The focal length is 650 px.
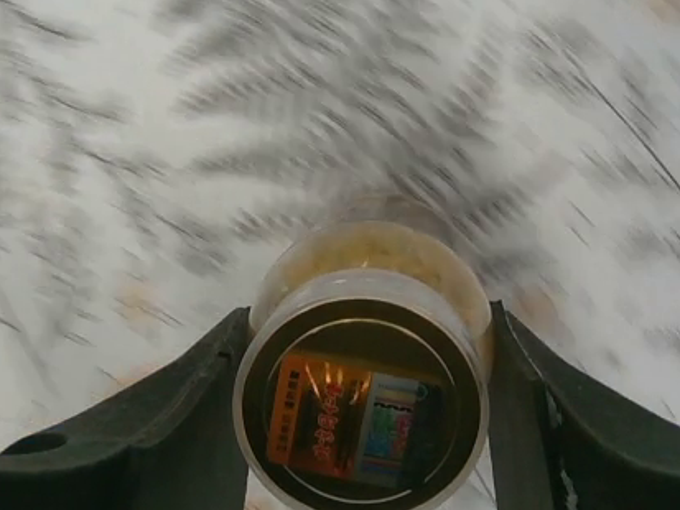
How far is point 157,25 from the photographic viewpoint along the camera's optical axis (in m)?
0.192

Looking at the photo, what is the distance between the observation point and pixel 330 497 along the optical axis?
10.2cm

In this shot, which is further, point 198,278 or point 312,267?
point 198,278

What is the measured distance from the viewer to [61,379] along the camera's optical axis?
212 millimetres

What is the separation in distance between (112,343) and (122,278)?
2.1 cm

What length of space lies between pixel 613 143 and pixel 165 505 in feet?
0.519

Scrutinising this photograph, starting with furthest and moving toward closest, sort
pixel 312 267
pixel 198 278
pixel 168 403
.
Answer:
pixel 198 278, pixel 312 267, pixel 168 403

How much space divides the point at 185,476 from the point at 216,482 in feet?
0.051

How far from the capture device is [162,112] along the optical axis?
0.641 feet

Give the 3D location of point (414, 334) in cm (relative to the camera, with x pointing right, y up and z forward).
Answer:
(1.1, -1.2, 9.6)

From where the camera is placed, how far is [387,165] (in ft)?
0.623

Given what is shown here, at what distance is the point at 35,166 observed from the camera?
0.202m

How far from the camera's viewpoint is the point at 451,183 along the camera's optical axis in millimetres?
188

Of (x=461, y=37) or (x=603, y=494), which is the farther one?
(x=461, y=37)

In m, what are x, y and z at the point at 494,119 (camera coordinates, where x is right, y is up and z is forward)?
(0.045, 0.039, 0.184)

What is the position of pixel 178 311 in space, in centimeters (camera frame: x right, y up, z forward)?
(-5.0, -1.7, 20.4)

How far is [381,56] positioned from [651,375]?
0.125m

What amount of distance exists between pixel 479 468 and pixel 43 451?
15.3 centimetres

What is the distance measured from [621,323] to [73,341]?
170mm

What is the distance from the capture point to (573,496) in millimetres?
67

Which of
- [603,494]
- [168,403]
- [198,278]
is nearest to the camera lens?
[603,494]

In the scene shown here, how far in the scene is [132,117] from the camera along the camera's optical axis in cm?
19.7

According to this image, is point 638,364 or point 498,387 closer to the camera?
point 498,387
